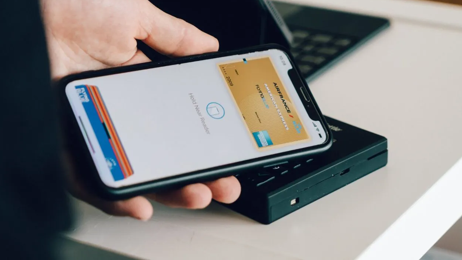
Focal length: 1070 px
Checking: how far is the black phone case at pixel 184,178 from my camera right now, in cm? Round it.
60 centimetres
